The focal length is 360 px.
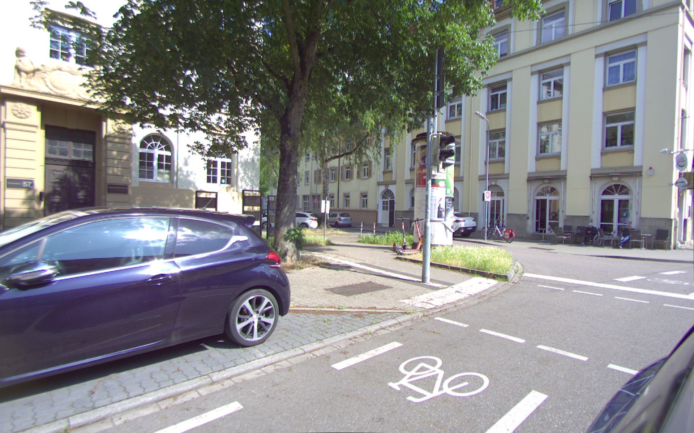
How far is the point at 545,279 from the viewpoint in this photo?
837cm

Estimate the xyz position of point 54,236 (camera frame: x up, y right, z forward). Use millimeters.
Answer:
(-212, -2652, 3309)

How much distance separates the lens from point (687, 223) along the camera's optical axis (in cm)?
1994

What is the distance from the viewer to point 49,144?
15.4 meters

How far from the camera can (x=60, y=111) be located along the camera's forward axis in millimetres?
15339

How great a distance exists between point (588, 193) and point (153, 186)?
23.9 metres

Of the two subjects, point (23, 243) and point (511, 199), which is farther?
point (511, 199)

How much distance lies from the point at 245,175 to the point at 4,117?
10329mm

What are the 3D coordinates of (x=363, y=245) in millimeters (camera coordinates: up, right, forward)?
(-1339, 875, 15075)

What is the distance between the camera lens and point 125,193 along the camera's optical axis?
16.4 metres

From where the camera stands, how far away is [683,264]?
41.7 ft

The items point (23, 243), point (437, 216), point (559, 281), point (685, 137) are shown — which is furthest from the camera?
point (685, 137)

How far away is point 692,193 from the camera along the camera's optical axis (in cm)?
2008

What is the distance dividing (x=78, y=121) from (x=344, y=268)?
1457cm

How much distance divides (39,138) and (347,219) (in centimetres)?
2507

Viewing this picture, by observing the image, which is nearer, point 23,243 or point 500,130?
point 23,243

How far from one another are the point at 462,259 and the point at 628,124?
21077 millimetres

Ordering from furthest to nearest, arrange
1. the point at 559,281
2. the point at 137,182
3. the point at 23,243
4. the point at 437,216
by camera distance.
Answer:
the point at 137,182 > the point at 437,216 > the point at 559,281 > the point at 23,243

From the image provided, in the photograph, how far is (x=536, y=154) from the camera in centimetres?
2341

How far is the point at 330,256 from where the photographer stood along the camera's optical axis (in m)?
10.4

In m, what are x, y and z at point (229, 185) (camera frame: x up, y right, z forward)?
(1.48, -6.51, 20.63)

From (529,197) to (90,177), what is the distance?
81.6 feet

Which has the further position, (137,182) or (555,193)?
(555,193)
